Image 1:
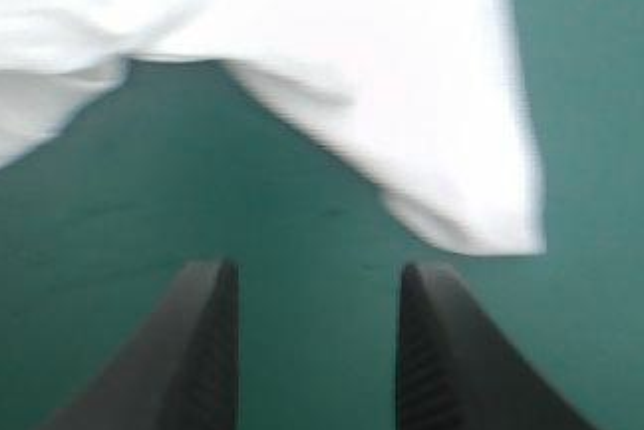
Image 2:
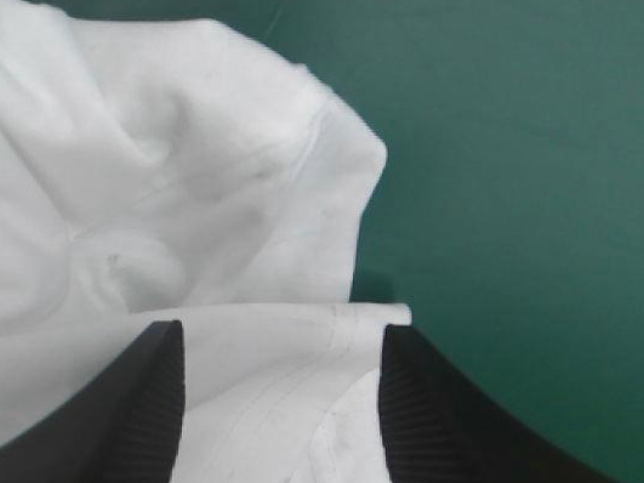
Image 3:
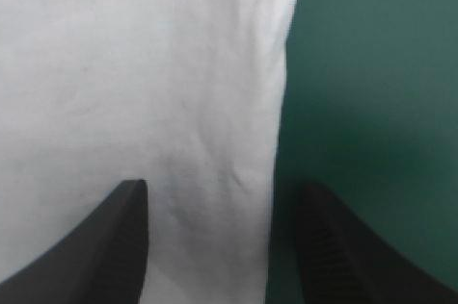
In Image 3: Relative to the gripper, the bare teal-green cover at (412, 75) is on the right.
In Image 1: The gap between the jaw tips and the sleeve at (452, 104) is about 14.9 cm.
